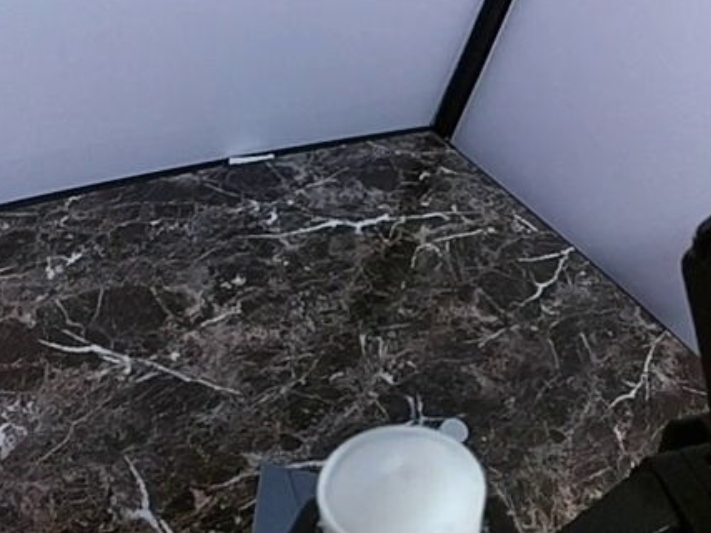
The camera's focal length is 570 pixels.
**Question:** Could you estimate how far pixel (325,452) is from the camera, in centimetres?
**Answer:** Pixel (325,452) sits about 42.7cm away.

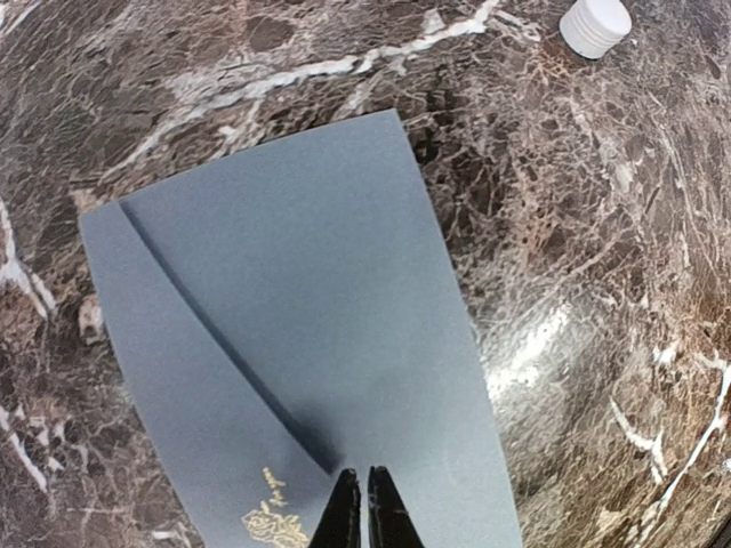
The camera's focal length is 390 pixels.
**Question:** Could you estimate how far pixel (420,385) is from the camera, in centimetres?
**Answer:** Pixel (420,385) sits about 11.8cm away.

